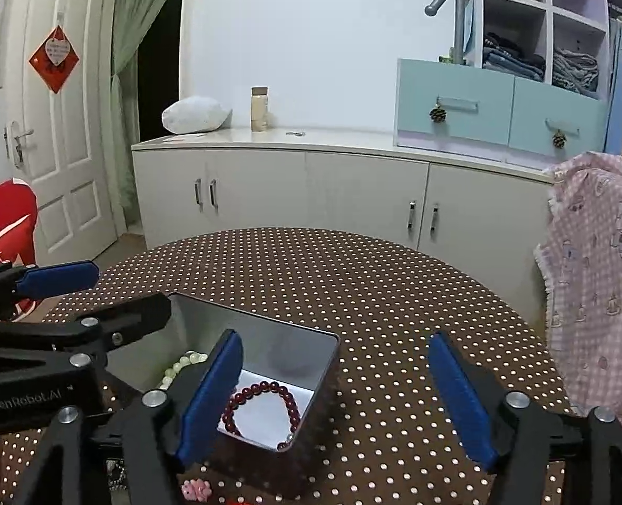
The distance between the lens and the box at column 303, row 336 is 21.1 cm.
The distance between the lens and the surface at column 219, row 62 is 136.6 cm.
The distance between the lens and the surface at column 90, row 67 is 148.5 cm.
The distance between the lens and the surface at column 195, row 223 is 120.4 cm.
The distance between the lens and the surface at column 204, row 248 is 46.1 cm.
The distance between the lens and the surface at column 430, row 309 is 32.9 cm.
